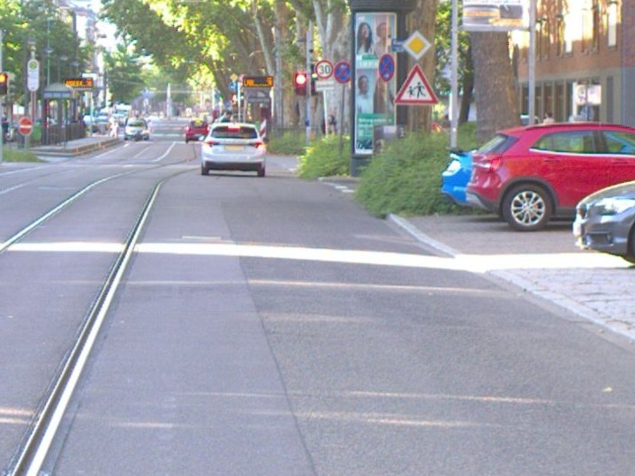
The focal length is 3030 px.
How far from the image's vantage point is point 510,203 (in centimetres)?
4262

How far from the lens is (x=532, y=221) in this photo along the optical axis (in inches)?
1669

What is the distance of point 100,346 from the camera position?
66.4 ft

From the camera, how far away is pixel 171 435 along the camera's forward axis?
14.8 metres

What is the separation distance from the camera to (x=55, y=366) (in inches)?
731

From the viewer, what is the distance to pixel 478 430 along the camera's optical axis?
50.0ft

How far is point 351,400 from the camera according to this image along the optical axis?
16.6m

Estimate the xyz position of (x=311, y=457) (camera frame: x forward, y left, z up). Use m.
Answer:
(13.74, 0.03, -0.99)

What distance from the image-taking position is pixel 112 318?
23.1 m

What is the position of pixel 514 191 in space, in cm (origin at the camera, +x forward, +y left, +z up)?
(4254, -276, 65)

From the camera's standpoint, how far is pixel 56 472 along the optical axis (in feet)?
43.5
